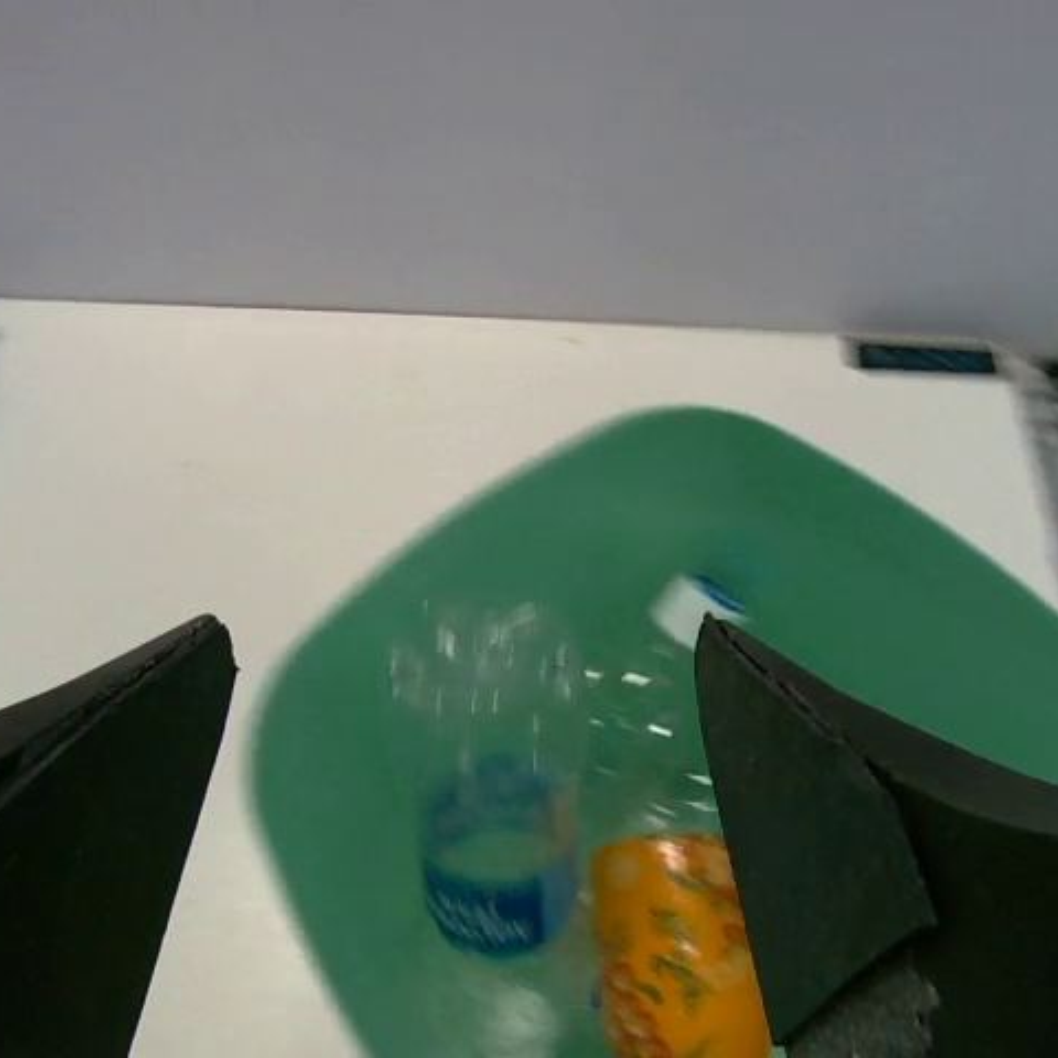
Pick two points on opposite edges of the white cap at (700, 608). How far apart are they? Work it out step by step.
Actual size ≈ 2.5 cm
Edge pixels: (671, 638), (719, 589)
Size in pixels = sqrt((719 - 671)^2 + (638 - 589)^2) = 69 px
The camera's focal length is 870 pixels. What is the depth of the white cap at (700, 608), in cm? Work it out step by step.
Depth = focal length * actual size / size in pixels = 870 * 2.5 / 69 = 31.5 cm
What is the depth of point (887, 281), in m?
0.605
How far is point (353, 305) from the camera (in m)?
0.725
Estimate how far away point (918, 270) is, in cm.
59.4
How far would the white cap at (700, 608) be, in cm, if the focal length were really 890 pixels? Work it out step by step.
Depth = focal length * actual size / size in pixels = 890 * 2.5 / 69 = 32.2 cm
